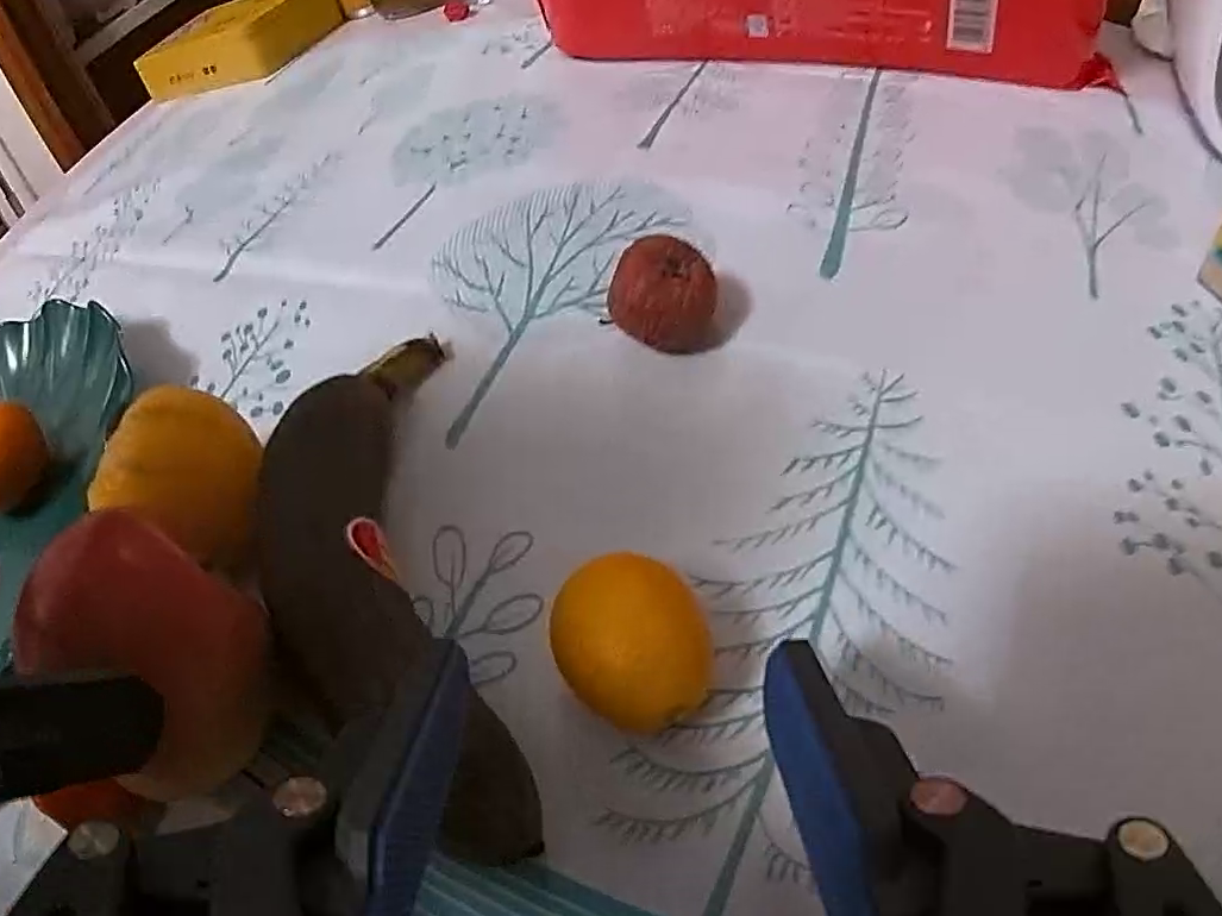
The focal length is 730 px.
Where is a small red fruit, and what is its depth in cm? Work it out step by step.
Pixel: (662, 294)
Opposite edges: (651, 346), (677, 238)
Size in the image = √((677 - 651)² + (346 - 238)²) = 111 px
Real size ≈ 3.1 cm
Distance from the camera = focal length × real size / size in the image = 730 × 3.1 / 111 = 20.4 cm
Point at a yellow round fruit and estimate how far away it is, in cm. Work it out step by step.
Pixel: (628, 633)
Opposite edges: (587, 563), (676, 719)
Size in the image = √((676 - 587)² + (719 - 563)²) = 180 px
Real size ≈ 3.5 cm
Distance from the camera = focal length × real size / size in the image = 730 × 3.5 / 180 = 14.2 cm
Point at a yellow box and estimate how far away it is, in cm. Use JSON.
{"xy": [252, 37], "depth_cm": 42.0}
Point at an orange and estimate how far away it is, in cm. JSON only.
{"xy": [1, 456], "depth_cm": 19.7}
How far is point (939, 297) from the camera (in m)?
0.203
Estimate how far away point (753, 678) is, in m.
0.151
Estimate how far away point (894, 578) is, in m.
0.157
